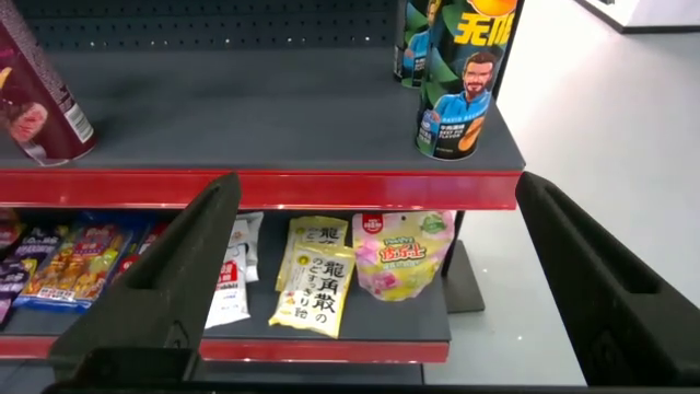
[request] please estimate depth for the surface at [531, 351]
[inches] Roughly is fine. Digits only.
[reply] 48
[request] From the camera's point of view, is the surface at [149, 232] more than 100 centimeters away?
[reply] no
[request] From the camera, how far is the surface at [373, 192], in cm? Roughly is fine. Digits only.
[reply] 37
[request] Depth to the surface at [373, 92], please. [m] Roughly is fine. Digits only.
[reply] 0.46
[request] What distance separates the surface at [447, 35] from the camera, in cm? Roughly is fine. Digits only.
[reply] 28
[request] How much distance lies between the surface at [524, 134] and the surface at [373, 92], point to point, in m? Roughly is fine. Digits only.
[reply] 1.81
